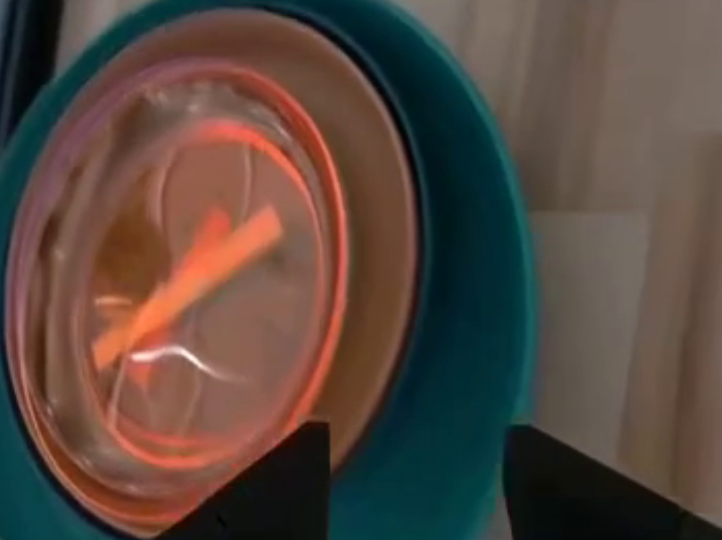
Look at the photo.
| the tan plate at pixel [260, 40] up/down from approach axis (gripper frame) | 7.5 centimeters up. |
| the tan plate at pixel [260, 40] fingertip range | 15.8 centimeters. |
